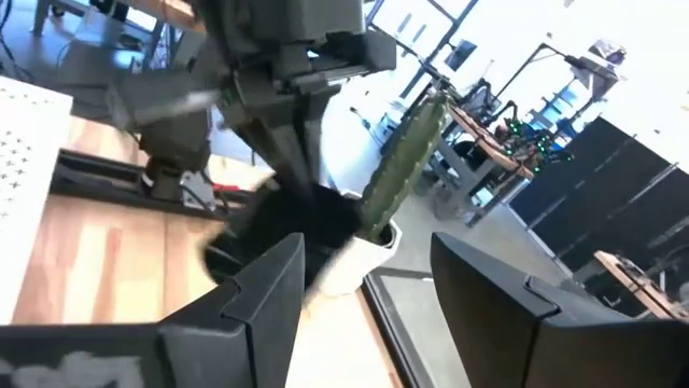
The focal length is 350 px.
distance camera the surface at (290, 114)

20.9 centimetres

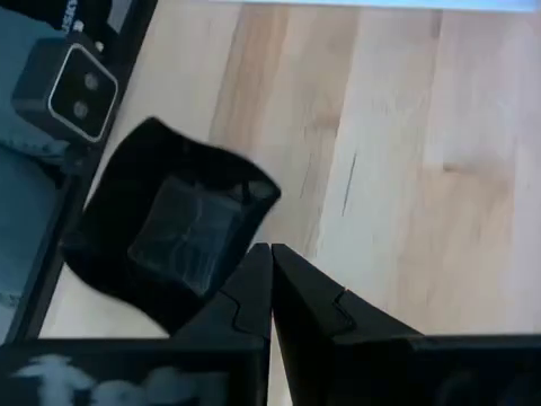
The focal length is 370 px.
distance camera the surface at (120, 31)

23.8 centimetres

